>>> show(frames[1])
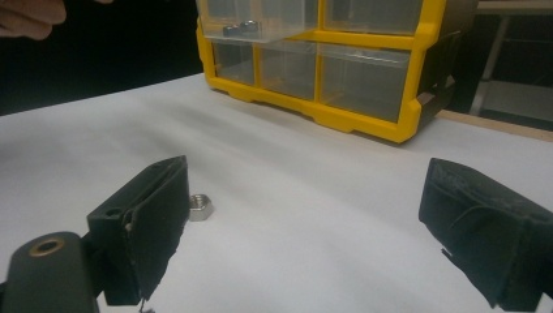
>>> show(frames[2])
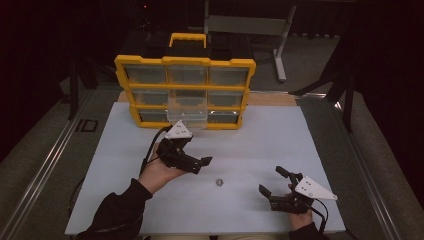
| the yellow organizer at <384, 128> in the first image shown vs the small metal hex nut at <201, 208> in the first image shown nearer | The small metal hex nut. |
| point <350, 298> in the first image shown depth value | 6.7 inches. |
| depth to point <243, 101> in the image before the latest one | 19.3 inches. |
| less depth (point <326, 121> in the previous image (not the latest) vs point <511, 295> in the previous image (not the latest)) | Point <511, 295> in the previous image (not the latest). |
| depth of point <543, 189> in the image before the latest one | 10.0 inches. |
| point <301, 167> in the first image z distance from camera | 11.8 inches. |
